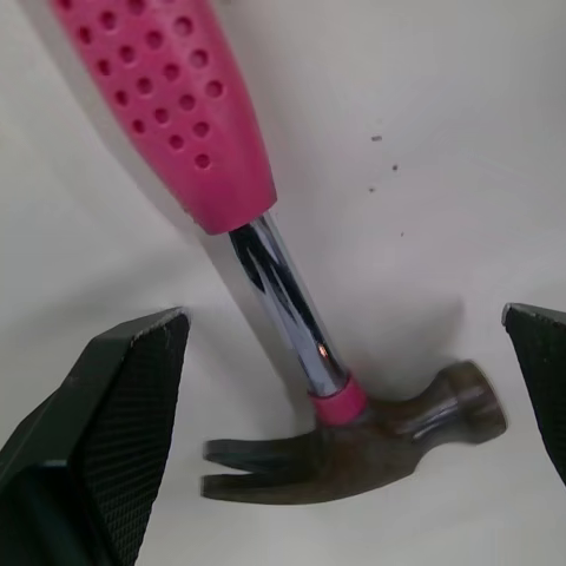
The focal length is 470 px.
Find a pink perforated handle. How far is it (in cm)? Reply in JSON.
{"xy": [158, 58], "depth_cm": 6.9}
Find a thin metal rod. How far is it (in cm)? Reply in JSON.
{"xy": [263, 256], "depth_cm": 9.2}
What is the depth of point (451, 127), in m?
0.093
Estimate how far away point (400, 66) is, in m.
0.086
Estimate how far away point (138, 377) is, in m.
0.075
